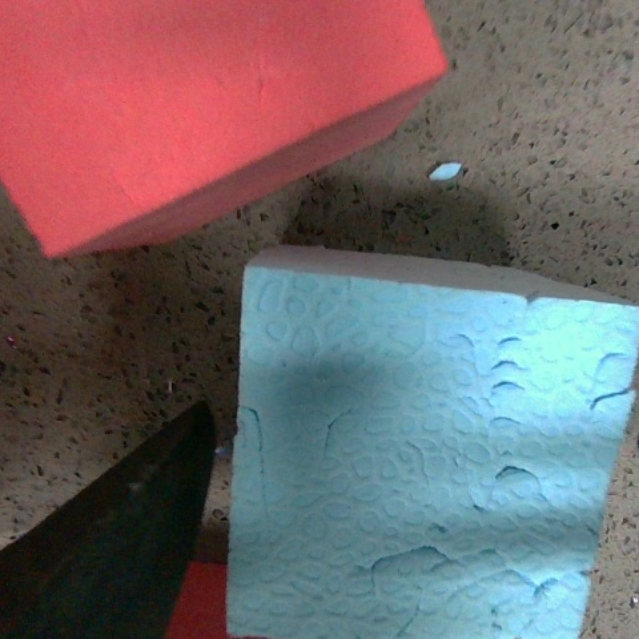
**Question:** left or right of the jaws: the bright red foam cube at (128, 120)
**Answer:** I'm going with left.

